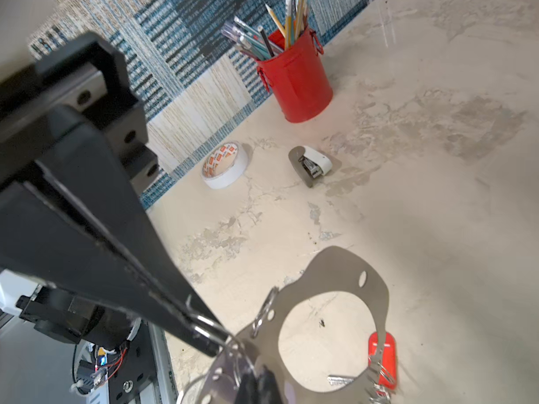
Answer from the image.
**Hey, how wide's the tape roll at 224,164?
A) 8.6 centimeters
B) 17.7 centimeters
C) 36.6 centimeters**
A

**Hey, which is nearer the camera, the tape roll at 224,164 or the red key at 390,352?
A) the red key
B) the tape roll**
A

